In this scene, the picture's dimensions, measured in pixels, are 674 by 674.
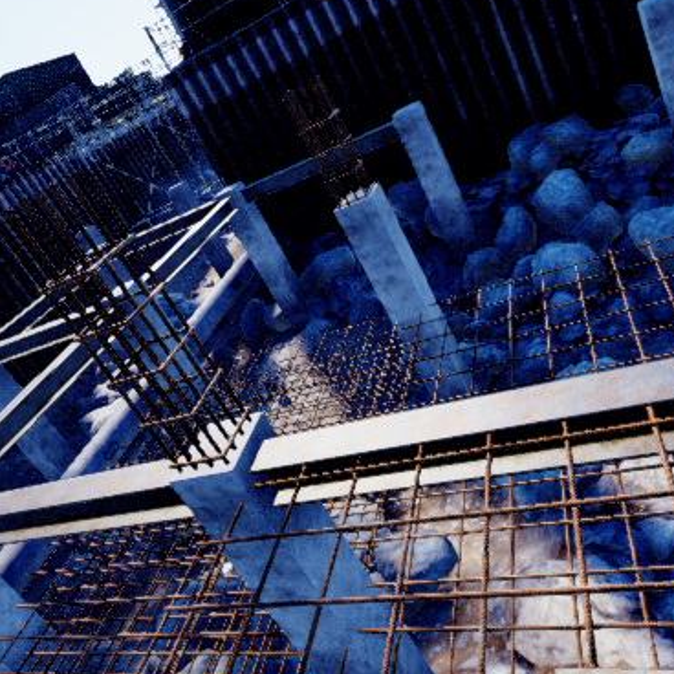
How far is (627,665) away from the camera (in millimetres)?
5907

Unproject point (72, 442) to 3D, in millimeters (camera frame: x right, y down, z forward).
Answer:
(-7681, 2933, 17247)

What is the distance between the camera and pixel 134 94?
4126cm

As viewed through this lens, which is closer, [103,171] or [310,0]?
[310,0]

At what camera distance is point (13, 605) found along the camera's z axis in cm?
775

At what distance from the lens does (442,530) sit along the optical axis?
9.50 meters

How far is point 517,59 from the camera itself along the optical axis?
13.2 m

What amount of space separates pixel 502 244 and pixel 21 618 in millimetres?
10706

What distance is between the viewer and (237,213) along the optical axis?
14625mm

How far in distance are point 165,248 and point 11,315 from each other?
35.3 ft

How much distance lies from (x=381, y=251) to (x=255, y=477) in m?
4.90

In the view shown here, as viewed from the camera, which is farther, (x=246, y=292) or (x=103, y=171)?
(x=103, y=171)

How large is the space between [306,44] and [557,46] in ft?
19.7

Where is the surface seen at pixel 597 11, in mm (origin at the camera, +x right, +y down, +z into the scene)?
(5716, -7159, 12214)

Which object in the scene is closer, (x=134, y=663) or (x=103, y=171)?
(x=134, y=663)

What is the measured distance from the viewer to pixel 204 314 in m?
15.5

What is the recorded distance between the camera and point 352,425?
4.29m

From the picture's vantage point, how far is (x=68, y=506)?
564 cm

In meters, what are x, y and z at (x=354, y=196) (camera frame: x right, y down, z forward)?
(0.25, -2.12, 8.54)

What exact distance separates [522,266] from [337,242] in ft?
19.8

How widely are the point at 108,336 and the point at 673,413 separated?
9.05m

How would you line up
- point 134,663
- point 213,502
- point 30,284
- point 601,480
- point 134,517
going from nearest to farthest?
1. point 213,502
2. point 134,517
3. point 601,480
4. point 134,663
5. point 30,284

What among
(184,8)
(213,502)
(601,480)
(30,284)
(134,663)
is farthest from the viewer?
(30,284)
